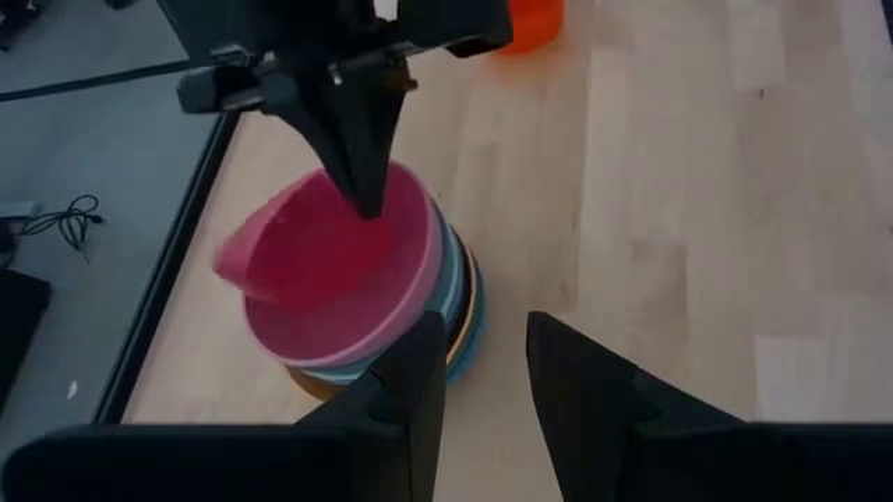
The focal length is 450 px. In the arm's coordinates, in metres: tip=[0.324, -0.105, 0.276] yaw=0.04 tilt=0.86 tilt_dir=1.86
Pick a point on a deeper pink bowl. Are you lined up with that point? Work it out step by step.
Deeper pink bowl: at (328, 265)
Where the gripper would land if lowered straight down: (565, 440)
Offset right in the image ≈ -0.137 m
Offset up in the image ≈ 0.104 m
Image right, in the arm's axes = (cos(yaw), sin(yaw)) = (cos(0.04), sin(0.04)) = (0.999, 0.040)
Image up, in the arm's axes = (-sin(yaw), cos(yaw)) = (-0.040, 0.999)
Move = offset right × image right + offset up × image up = -0.137 × (0.999, 0.040) + 0.104 × (-0.040, 0.999) = (-0.141, 0.098) m
Goal = tip + move = (0.324, -0.105) + (-0.141, 0.098) = (0.183, -0.007) m
Distance to move = √((-0.141)² + 0.098²) = 0.172 m
Lined up (within 0.02 m)? 0.172 ≥ 0.02, so no
